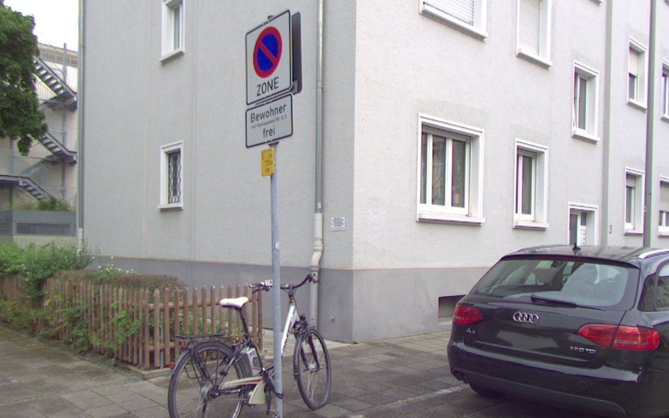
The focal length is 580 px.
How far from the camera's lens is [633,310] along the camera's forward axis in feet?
14.0

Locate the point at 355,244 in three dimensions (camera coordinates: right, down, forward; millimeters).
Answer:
(278, 480, 8100)

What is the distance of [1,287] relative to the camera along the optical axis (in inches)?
361

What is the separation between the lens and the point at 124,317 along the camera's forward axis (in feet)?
19.8

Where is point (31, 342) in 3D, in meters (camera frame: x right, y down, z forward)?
(-4.21, 1.77, 7.56)

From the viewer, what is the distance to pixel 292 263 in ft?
29.3

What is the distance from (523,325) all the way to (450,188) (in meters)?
5.64

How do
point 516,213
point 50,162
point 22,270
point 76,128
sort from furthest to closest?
point 50,162 > point 76,128 > point 516,213 > point 22,270

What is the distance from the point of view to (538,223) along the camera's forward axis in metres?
11.6

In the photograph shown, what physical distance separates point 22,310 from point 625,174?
13608 mm

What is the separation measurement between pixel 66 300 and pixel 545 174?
30.4 feet

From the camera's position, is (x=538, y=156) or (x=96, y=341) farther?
(x=538, y=156)

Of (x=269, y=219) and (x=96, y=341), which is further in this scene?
(x=269, y=219)

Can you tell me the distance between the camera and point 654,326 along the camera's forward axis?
420 centimetres

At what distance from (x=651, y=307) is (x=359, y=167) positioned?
15.0 feet

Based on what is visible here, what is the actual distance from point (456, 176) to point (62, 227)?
54.6 feet

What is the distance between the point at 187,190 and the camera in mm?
11451

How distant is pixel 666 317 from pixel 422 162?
6202 mm

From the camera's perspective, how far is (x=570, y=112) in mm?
12749

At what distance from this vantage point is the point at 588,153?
1366 cm

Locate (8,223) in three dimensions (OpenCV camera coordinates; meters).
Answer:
(-12.00, 0.49, 20.25)

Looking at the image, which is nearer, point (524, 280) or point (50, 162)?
point (524, 280)

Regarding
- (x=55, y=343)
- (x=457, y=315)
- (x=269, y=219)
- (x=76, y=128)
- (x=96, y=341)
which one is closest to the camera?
(x=457, y=315)
